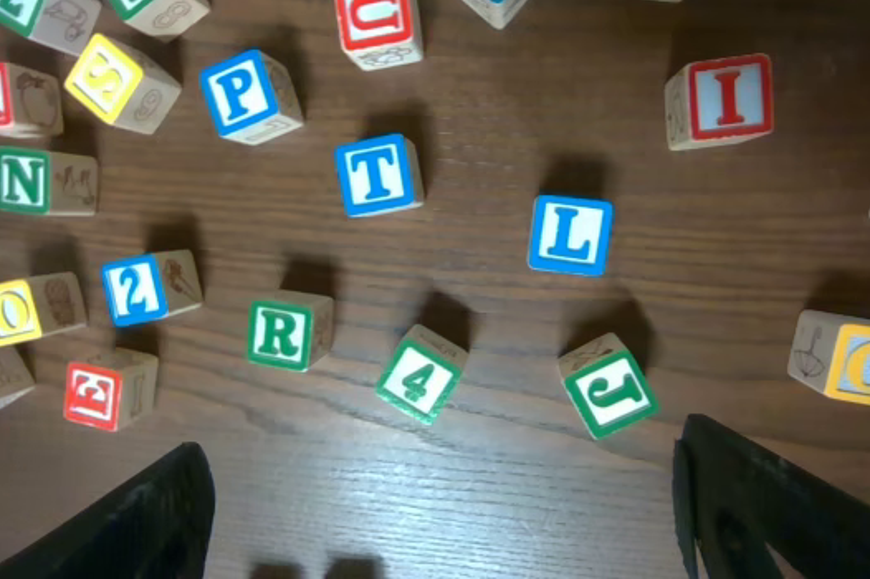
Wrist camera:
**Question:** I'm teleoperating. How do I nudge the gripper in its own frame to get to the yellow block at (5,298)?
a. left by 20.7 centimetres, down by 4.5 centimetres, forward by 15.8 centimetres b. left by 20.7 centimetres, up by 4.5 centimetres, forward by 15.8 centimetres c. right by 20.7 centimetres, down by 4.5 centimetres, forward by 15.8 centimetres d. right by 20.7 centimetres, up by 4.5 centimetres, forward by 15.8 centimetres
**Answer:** a

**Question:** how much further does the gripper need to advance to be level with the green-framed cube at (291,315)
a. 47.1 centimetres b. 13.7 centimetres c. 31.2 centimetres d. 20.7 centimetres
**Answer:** b

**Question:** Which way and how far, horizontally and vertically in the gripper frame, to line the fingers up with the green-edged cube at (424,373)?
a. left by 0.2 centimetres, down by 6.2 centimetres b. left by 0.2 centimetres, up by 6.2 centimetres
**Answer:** a

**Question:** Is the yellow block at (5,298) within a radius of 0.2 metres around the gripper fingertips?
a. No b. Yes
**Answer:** a

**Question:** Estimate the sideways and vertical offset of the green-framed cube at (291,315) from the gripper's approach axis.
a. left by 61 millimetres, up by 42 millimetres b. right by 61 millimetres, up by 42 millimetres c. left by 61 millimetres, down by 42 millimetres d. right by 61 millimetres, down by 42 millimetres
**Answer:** c

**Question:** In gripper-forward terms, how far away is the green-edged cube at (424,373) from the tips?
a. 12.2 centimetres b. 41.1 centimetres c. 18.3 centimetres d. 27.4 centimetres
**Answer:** a

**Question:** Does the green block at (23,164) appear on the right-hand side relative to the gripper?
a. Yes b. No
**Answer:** b

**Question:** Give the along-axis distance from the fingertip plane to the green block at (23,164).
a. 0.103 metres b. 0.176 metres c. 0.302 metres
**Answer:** b

